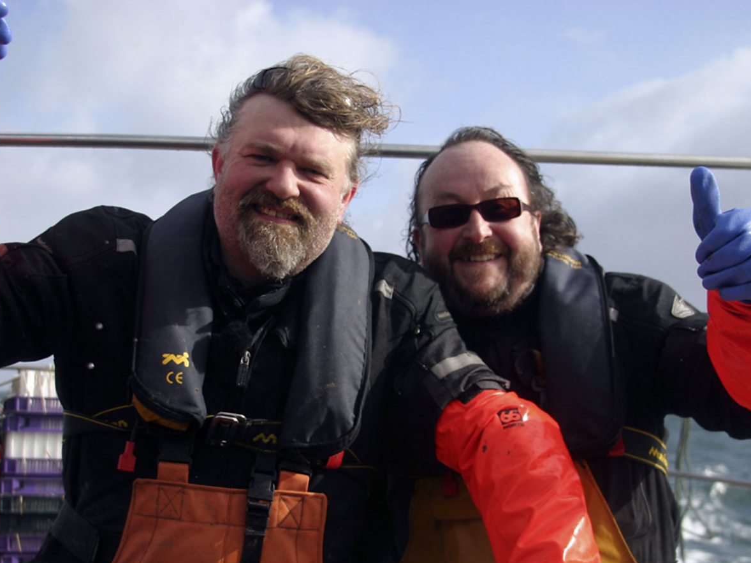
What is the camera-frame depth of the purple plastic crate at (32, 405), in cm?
327.1
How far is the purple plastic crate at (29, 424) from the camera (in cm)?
325.2
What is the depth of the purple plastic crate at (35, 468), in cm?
309.8
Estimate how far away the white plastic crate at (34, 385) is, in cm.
342.6
